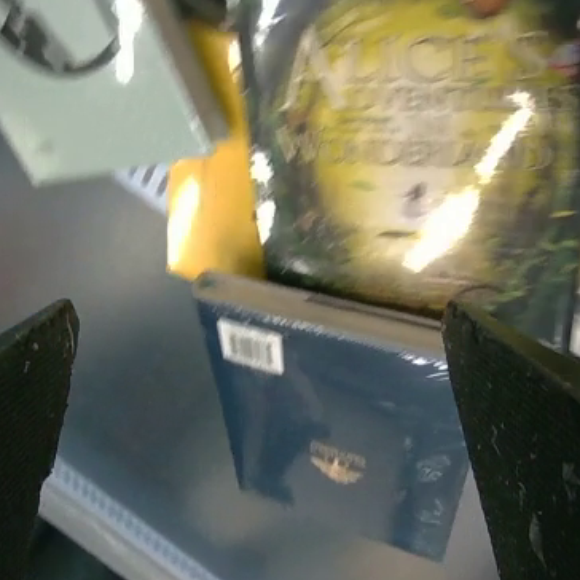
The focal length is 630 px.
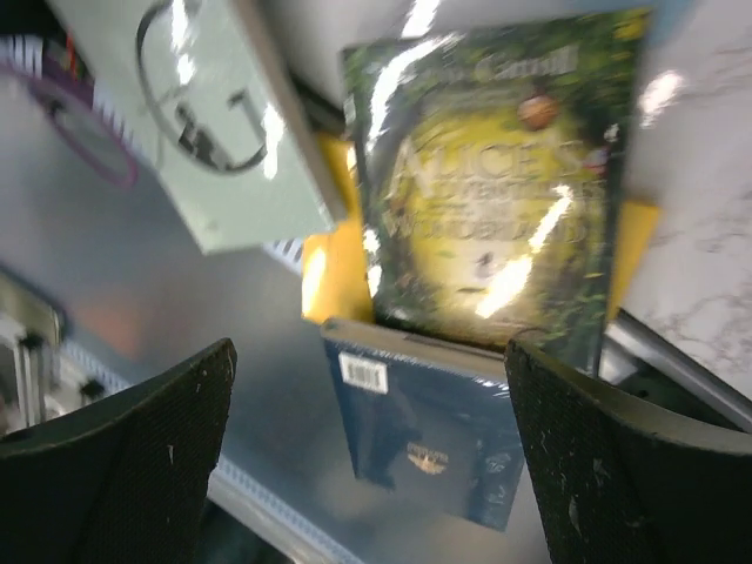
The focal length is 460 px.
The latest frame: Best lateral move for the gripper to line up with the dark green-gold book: right.
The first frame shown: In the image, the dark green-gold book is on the right.
